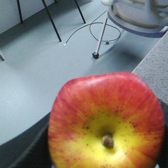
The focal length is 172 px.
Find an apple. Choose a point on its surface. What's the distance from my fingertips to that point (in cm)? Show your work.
Where the fingertips would meet: pixel (107, 120), depth ~ 12.0 cm
Apple: pixel (107, 122), depth ~ 8.8 cm
Ahead = object depth - fingertip depth = 8.8 - 12.0 = -3.2 cm
Right of the fingertips ~ 0.0 cm
Down from the fingertips ~ -0.7 cm
Distance = sqrt(ahead**2 + right**2 + down**2) = sqrt((-3.2)**2 + 0.0**2 + (-0.7)**2) = 3.3 cm
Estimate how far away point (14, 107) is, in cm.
124.4
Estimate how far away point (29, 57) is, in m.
1.51
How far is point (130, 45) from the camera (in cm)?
162.0
